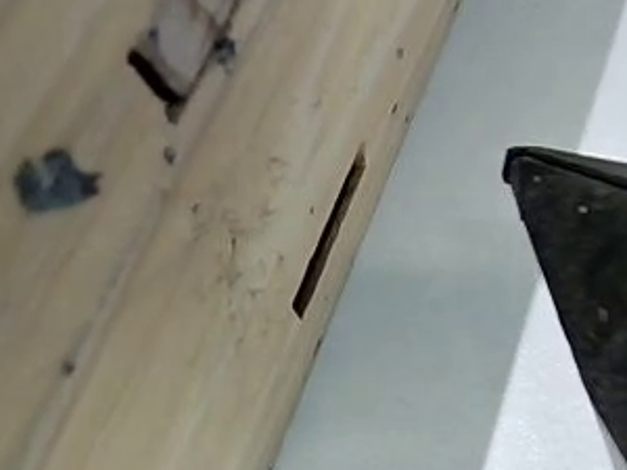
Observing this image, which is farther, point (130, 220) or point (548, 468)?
point (548, 468)

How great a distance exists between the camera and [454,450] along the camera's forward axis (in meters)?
0.130

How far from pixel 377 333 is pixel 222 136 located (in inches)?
3.16

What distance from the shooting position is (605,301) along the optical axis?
0.260 ft

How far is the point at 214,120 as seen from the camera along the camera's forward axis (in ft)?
0.230

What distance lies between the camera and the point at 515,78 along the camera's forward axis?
16.1 centimetres

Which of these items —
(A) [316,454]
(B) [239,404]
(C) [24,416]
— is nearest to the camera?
(C) [24,416]

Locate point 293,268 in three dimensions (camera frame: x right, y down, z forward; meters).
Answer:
(-0.003, 0.005, 0.103)

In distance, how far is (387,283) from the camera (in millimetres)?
146

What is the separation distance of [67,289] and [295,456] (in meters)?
0.091

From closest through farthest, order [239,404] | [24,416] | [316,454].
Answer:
[24,416]
[239,404]
[316,454]

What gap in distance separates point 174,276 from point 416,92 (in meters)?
0.103

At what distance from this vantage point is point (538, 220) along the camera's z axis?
3.54 inches

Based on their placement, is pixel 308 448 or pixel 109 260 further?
pixel 308 448

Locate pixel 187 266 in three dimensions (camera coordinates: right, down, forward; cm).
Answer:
(-1.5, 0.4, 7.4)

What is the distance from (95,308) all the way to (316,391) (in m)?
0.086

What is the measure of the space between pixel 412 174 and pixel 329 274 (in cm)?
3.5

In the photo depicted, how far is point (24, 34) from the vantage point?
48 millimetres

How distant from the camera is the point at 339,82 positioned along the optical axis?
0.314ft

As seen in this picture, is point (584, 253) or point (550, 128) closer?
point (584, 253)

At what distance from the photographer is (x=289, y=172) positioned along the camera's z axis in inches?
3.61

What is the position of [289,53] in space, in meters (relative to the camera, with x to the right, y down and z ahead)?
(-0.003, -0.023, 0.079)

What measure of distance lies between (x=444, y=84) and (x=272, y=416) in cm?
9.5
